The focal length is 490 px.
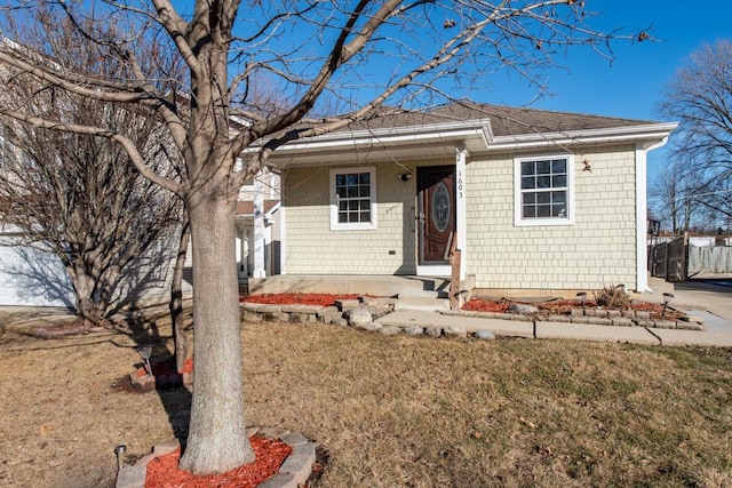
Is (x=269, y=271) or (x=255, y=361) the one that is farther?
(x=269, y=271)

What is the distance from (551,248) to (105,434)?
798 cm

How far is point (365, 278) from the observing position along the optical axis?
9422 mm

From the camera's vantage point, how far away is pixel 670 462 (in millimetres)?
3012

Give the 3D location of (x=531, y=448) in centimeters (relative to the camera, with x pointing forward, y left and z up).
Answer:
(328, -112, -138)

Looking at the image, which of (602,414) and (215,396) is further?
(602,414)

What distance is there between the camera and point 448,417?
381cm

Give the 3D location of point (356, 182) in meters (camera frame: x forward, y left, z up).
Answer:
(10.38, 0.21, 1.32)

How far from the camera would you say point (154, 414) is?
4176mm

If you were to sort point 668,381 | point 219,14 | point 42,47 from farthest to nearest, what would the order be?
point 42,47 > point 668,381 > point 219,14

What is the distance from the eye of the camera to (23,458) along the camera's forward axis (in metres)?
3.45

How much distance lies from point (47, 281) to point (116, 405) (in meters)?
8.55

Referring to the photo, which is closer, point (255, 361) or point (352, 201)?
point (255, 361)

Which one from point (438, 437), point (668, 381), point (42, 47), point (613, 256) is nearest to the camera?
point (438, 437)

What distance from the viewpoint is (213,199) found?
2934 millimetres

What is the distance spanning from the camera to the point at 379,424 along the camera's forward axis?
3.74m

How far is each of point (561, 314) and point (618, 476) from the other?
487 cm

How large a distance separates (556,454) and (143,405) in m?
3.50

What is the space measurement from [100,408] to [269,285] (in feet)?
17.2

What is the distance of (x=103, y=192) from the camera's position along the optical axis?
7.98 m

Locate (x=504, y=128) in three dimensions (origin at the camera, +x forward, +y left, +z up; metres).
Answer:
(9.79, -2.80, 2.33)

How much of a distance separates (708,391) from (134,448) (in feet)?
15.4

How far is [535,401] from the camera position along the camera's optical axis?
4066mm
